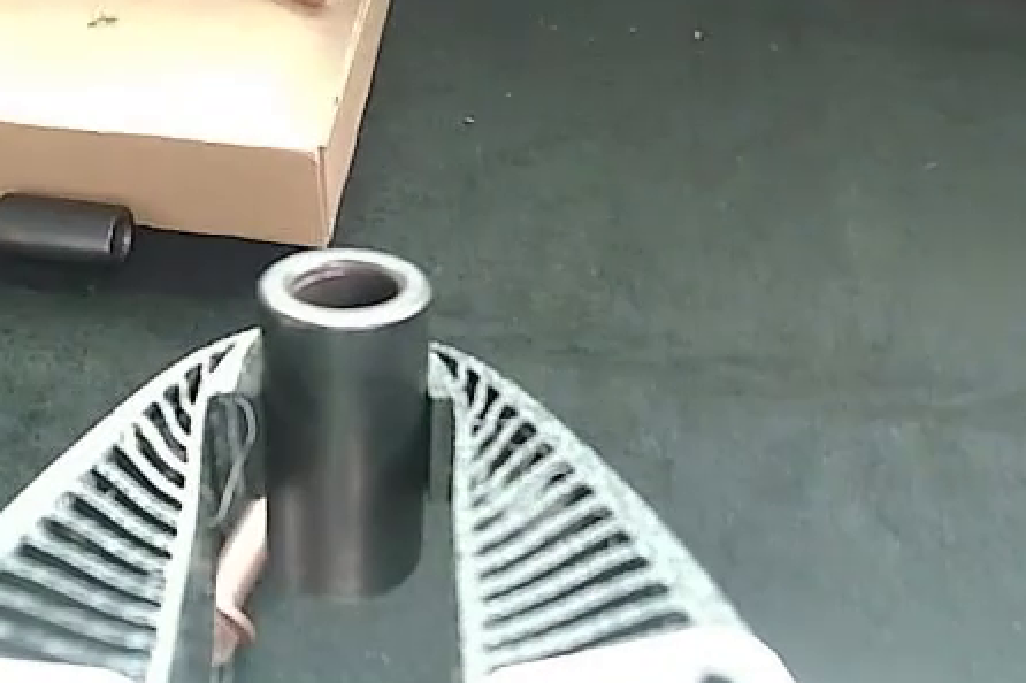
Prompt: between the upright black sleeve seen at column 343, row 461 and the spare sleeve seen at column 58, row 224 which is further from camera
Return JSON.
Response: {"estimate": "spare sleeve"}

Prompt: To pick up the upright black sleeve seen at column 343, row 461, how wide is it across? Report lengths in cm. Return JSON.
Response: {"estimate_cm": 1.9}

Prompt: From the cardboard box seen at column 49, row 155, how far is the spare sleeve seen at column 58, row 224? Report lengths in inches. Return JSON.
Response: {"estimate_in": 0.8}

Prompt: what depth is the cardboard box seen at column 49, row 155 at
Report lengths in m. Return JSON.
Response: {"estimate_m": 0.284}

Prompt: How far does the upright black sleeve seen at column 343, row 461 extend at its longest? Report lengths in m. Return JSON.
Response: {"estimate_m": 0.041}

